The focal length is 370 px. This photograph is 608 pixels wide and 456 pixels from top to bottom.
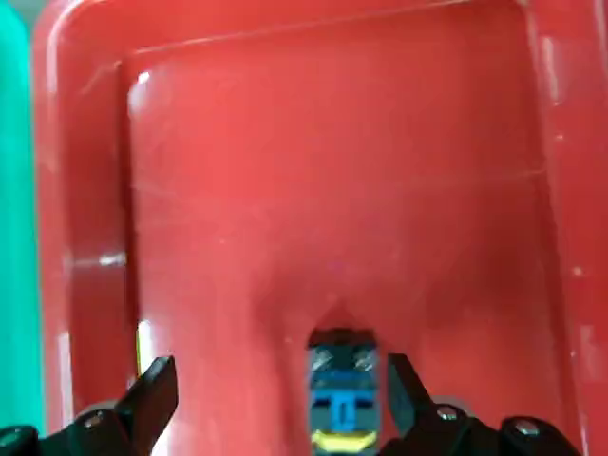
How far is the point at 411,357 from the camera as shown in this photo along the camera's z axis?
0.575 feet

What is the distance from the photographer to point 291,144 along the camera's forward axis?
0.615ft

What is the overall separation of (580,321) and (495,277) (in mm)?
39

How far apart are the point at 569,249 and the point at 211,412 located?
7.42 inches

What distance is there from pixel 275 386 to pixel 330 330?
3.9 cm

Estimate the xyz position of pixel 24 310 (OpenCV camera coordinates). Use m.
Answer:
(-0.133, 0.038, 0.172)

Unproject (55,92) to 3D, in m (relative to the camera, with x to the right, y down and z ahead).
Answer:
(-0.119, -0.065, 0.173)

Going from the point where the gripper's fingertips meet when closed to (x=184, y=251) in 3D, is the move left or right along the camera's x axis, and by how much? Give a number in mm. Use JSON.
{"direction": "left", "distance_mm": 54}

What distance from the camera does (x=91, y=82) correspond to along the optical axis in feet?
0.613

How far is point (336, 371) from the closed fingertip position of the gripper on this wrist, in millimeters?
23

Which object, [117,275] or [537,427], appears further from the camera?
[117,275]

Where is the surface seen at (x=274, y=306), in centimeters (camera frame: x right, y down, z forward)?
(-1.6, 3.8, 18.4)

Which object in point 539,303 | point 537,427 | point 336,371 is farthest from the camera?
point 539,303

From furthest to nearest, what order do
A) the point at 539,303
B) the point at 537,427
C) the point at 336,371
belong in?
the point at 539,303, the point at 336,371, the point at 537,427

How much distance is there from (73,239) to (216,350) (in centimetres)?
8.6

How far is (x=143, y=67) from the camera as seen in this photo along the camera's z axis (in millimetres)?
198

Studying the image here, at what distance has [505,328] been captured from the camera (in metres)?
0.171

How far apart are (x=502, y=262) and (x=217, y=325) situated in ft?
0.467

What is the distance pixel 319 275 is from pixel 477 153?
9.7 cm

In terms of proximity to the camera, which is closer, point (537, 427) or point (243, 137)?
point (537, 427)

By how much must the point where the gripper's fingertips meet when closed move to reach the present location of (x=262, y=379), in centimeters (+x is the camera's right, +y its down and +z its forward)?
(-1.3, 2.0, 2.7)

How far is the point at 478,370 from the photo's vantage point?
172mm

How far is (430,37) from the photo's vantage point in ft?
0.597

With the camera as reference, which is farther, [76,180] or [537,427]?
[76,180]

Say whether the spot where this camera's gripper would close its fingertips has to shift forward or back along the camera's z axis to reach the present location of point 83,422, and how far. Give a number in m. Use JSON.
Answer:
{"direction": "back", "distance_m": 0.060}

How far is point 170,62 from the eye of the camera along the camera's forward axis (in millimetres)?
196

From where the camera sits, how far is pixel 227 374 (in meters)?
0.185
